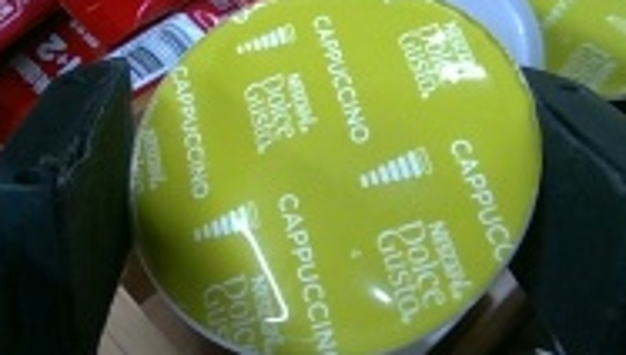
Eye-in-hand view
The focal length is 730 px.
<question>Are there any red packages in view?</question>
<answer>Yes, there are red packages at the upper left.</answer>
<question>Range to the surface at (35, 138)?</question>
<answer>The depth is 76 mm.</answer>
<question>Camera distance of the surface at (400, 102)?</question>
<answer>Close to 81 mm.</answer>
<question>What's the camera's distance to the surface at (319, 226)?</question>
<answer>Looks like 77 mm.</answer>
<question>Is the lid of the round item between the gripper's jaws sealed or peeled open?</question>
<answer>Sealed</answer>
<question>Find the distance between the capsule at pixel (333, 169) and the camera.</question>
<answer>Estimated at 79 mm.</answer>
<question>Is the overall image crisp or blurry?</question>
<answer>Blurry</answer>
